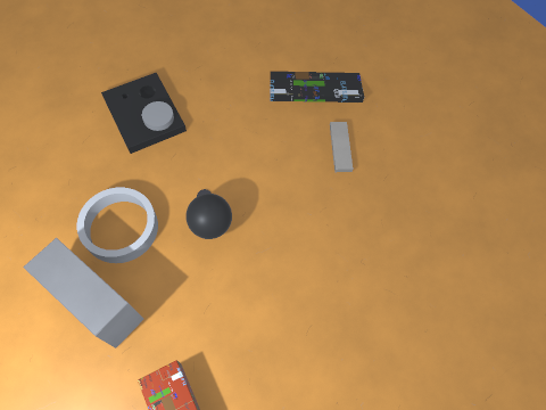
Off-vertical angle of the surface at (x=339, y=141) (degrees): 89
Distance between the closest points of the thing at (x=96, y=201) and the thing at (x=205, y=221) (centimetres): 3.9
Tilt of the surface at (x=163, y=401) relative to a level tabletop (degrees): 0
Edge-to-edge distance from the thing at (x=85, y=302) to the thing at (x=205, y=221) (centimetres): 11.0
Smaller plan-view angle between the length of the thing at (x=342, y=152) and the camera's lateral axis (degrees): 87
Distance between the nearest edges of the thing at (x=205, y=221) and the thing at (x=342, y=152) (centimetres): 15.7
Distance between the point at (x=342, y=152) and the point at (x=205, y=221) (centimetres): 22.3
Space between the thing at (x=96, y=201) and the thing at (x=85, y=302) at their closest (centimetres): 1.5
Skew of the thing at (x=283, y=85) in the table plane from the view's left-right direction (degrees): 1
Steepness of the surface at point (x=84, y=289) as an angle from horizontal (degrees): 0
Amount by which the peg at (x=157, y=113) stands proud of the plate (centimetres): 1.0
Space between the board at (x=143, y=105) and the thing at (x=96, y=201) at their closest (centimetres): 6.3
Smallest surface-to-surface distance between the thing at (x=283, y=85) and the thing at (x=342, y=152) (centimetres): 4.0
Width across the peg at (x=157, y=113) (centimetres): 4.2
